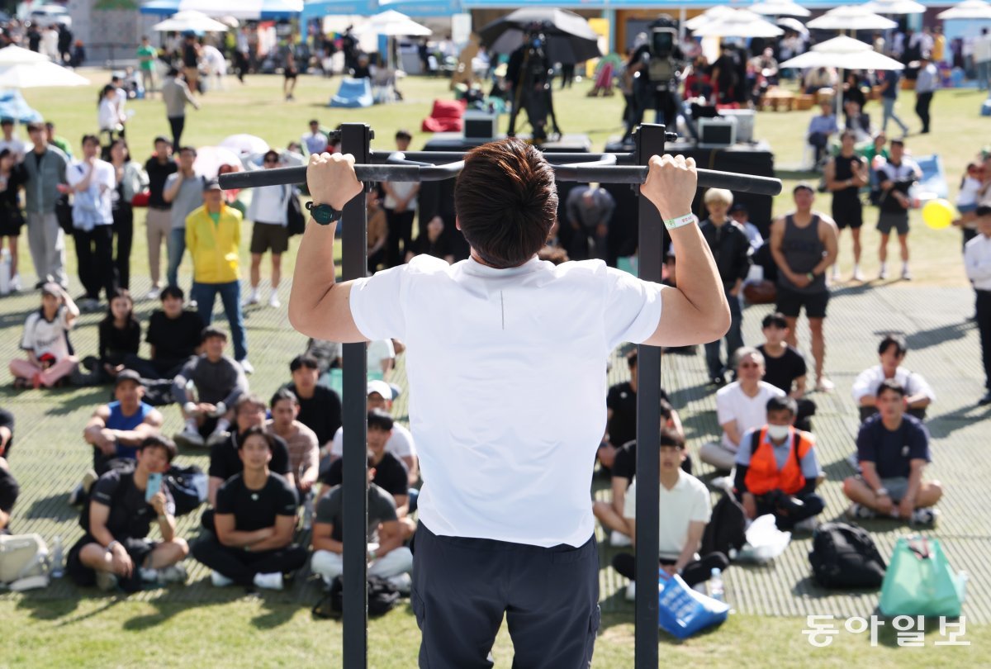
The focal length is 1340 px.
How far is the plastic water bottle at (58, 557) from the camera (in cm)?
756.6
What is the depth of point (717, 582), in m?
7.324
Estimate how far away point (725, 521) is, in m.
7.758
